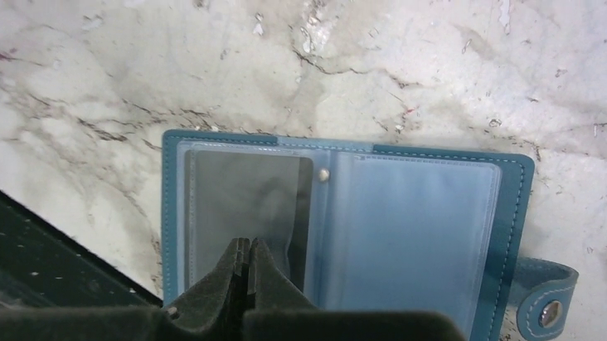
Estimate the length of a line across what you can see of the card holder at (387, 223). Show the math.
True span ≈ 18.5 cm
Edges: (163, 243), (576, 275)
Span in the image = sqrt((576 - 163)^2 + (275 - 243)^2) = 414 px
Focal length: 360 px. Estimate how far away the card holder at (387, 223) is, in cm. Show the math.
Distance from the camera = focal length * true span / span in the image = 360 * 18.5 / 414 = 16.1 cm
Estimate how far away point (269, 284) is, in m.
0.09
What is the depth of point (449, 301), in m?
0.15
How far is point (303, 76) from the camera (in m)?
0.16
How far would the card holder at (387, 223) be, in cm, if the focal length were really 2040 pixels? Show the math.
Distance from the camera = focal length * true span / span in the image = 2040 * 18.5 / 414 = 91.2 cm
